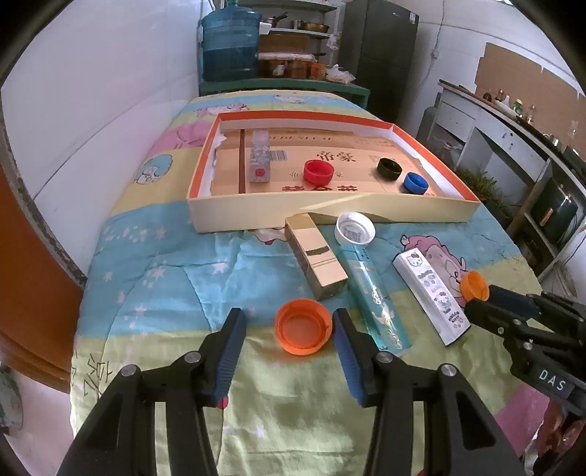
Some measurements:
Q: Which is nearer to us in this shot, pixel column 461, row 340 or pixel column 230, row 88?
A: Pixel column 461, row 340.
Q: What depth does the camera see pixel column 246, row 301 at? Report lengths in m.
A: 0.131 m.
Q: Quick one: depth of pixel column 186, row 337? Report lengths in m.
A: 0.112 m.
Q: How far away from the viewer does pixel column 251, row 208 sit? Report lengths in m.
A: 0.152 m.
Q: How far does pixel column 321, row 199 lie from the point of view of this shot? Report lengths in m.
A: 0.156 m.
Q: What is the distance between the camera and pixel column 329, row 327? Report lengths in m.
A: 0.117 m.
